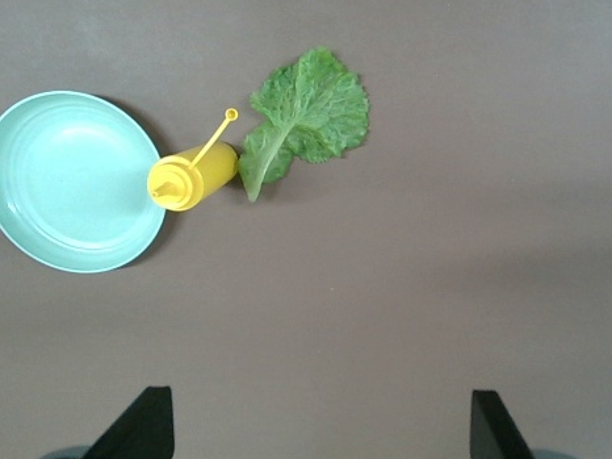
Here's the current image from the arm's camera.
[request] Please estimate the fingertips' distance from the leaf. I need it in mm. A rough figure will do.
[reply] approx. 416 mm
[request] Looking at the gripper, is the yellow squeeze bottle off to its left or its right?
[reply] left
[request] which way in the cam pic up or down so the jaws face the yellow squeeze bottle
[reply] up
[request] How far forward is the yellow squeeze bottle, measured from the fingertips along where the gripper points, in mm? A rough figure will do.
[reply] approx. 267 mm
